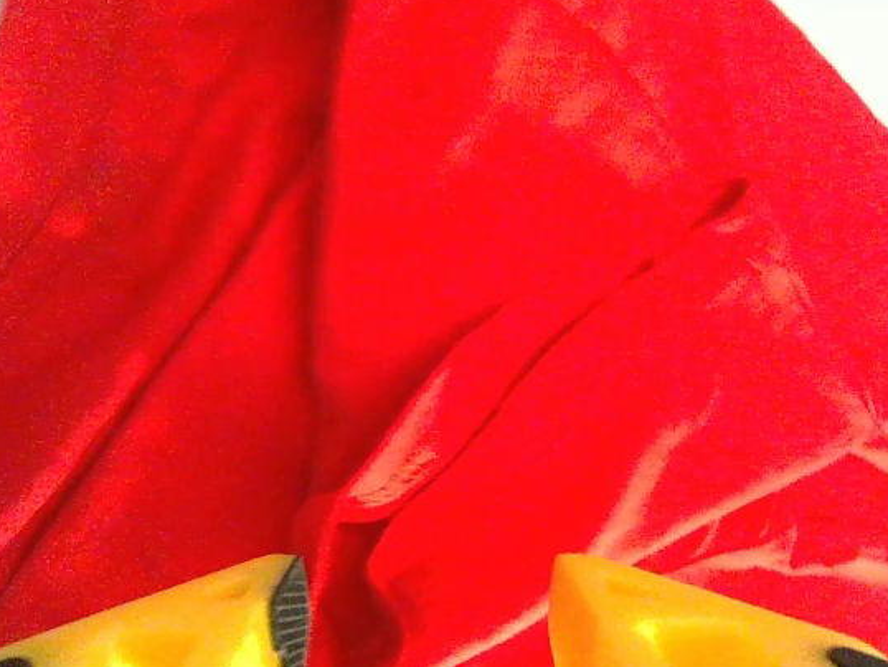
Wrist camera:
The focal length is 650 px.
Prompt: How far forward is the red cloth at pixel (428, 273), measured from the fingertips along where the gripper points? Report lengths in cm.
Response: 6.8 centimeters.

